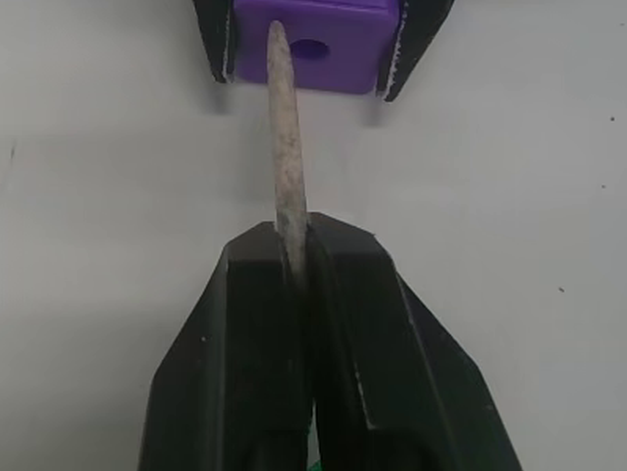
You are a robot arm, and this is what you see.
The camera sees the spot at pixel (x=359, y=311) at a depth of 2.7in.
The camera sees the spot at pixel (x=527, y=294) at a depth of 4.7in.
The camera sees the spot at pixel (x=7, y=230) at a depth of 4.6in.
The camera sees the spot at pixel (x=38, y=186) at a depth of 4.7in.
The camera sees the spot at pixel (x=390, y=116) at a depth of 5.1in.
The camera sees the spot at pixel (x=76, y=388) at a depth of 4.3in.
